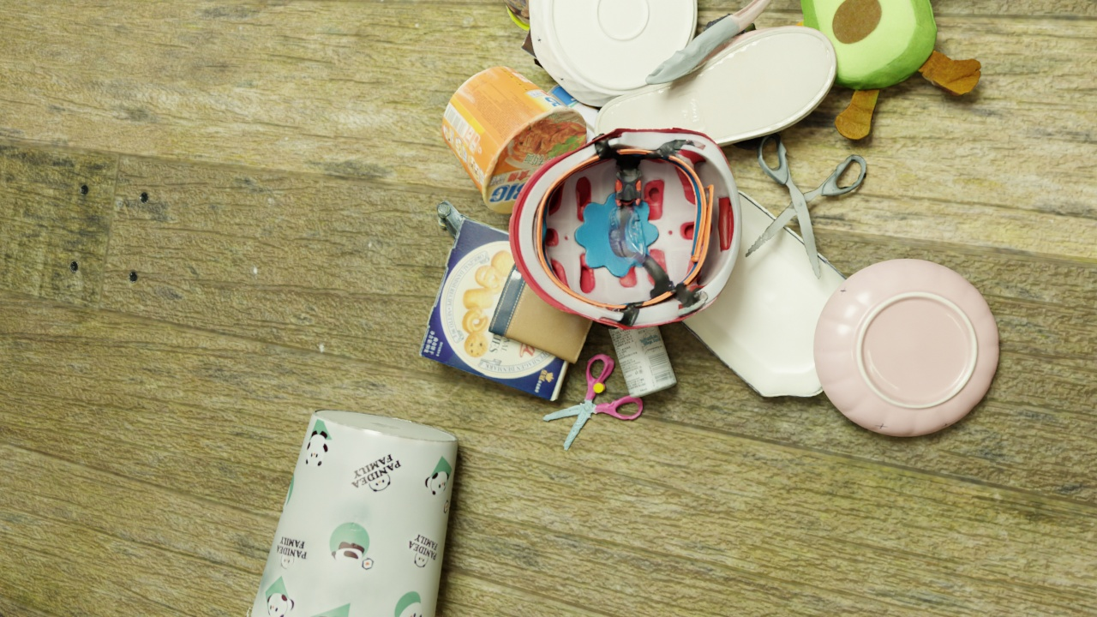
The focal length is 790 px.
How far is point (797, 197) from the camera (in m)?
0.872
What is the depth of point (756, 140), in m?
0.892
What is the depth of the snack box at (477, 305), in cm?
97.7
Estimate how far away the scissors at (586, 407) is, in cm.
97.7
